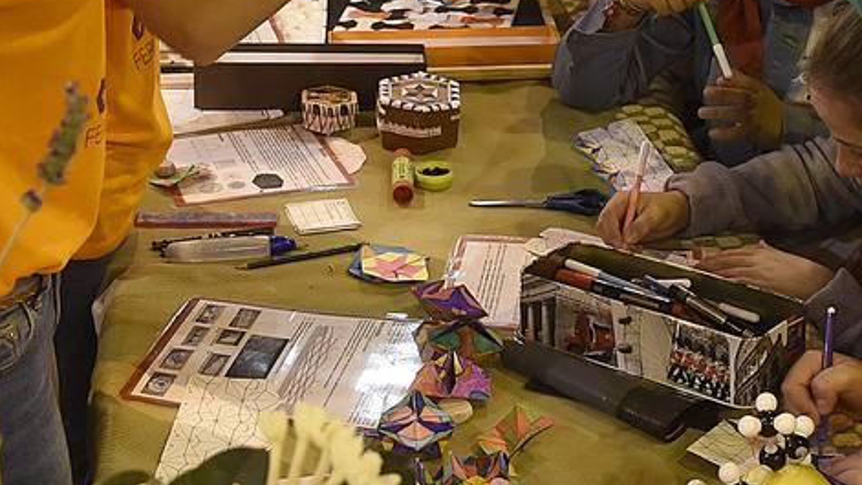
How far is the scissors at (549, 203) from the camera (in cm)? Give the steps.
Opposite edges: (468, 202), (607, 202)
Actual size parallel to the image plane ≈ 18.2 cm
Size in the image = 607 − 468 = 139 px
Focal length ≈ 1820 px
Depth = focal length × actual size ÷ size in the image = 1820 × 18.2 ÷ 139 = 238.3 cm
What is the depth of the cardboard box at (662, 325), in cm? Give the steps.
Opposite edges: (521, 276), (792, 362)
Actual size parallel to the image plane ≈ 29.7 cm
Size in the image = √((792 − 521)² + (362 − 276)²) = 284 px
Depth = focal length × actual size ÷ size in the image = 1820 × 29.7 ÷ 284 = 190.3 cm
